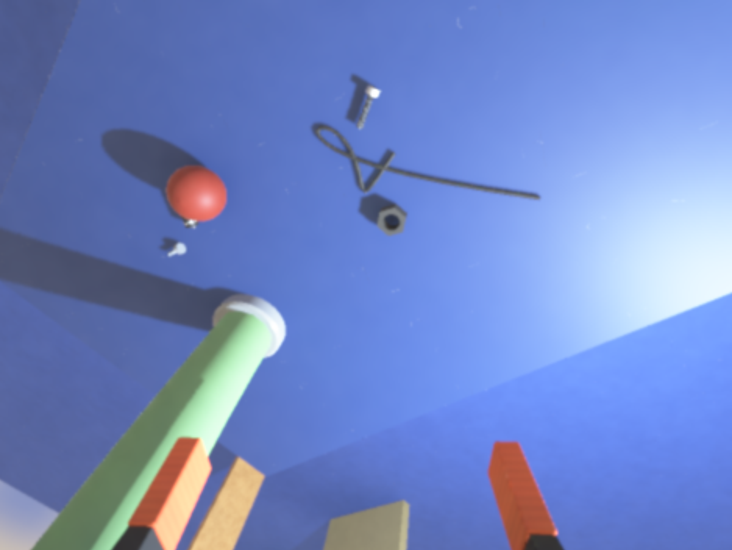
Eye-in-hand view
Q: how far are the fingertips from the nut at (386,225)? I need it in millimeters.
Estimated at 251 millimeters.
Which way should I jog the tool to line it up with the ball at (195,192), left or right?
left
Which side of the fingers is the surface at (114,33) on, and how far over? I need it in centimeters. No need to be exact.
From here, 22 centimeters left.
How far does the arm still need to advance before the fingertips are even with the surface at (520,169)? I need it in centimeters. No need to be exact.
About 24 centimeters.
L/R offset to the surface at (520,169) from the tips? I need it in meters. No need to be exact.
0.13 meters right to line up with the surface at (520,169).
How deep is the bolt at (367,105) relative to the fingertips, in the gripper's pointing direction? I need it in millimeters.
About 245 millimeters along the axis.
